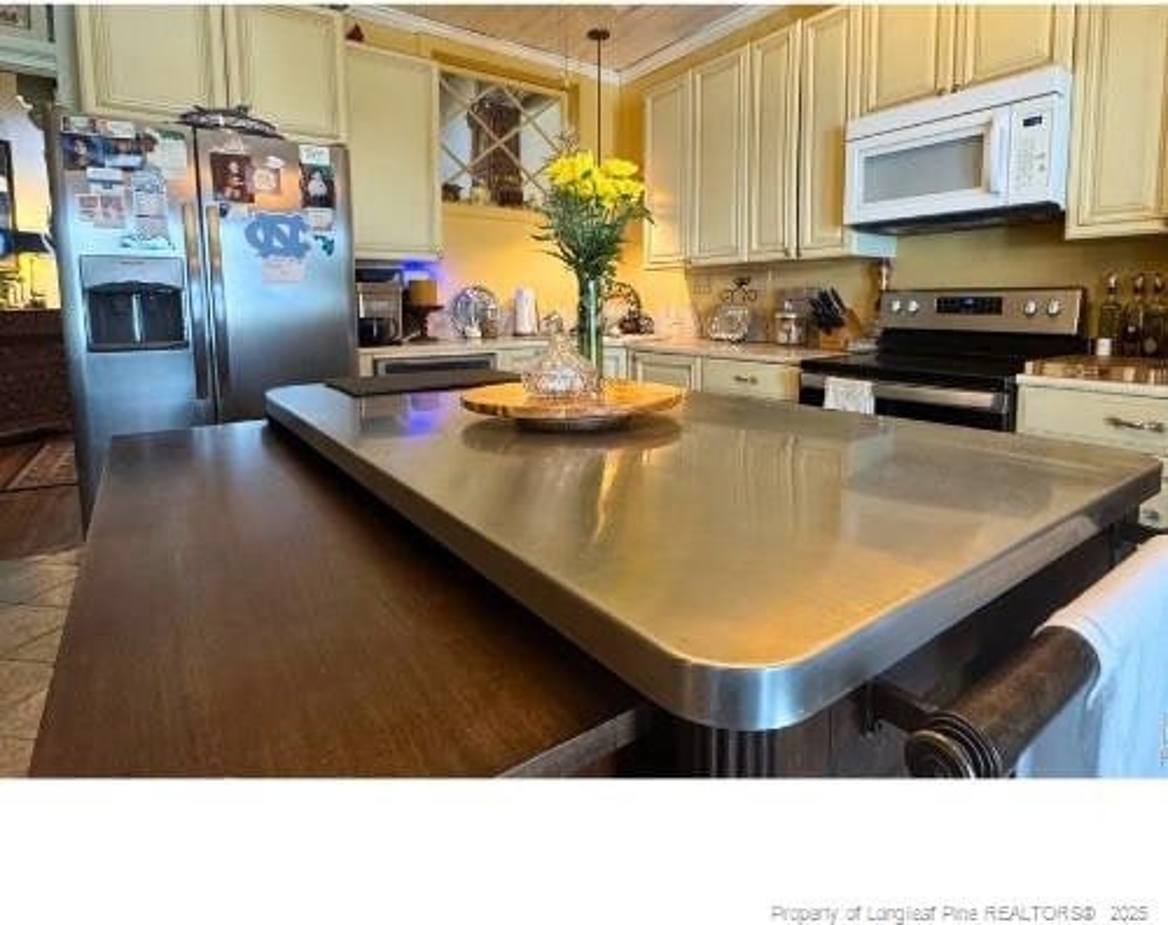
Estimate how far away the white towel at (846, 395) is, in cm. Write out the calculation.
Edge pixels: (823, 391), (876, 398)
Physical size ≈ 18.5 cm
Apparent size = √((876 - 823)² + (398 - 391)²) = 53 px
Focal length ≈ 780 px
Depth = focal length · physical size / apparent size = 780 · 18.5 / 53 = 272.3 cm
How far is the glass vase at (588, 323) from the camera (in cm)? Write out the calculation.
Edge pixels: (595, 276), (594, 381)
Physical size ≈ 18.8 cm
Apparent size = √((595 - 594)² + (381 - 276)²) = 105 px
Depth = focal length · physical size / apparent size = 780 · 18.8 / 105 = 139.7 cm
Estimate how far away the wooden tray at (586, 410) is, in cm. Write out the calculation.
Edge pixels: (462, 406), (684, 399)
Physical size ≈ 35.2 cm
Apparent size = √((684 - 462)² + (406 - 399)²) = 222 px
Depth = focal length · physical size / apparent size = 780 · 35.2 / 222 = 123.7 cm
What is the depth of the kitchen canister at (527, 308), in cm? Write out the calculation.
Edge pixels: (525, 287), (525, 335)
Physical size ≈ 26.5 cm
Apparent size = 335 - 287 = 48 px
Depth = focal length · physical size / apparent size = 780 · 26.5 / 48 = 430.6 cm
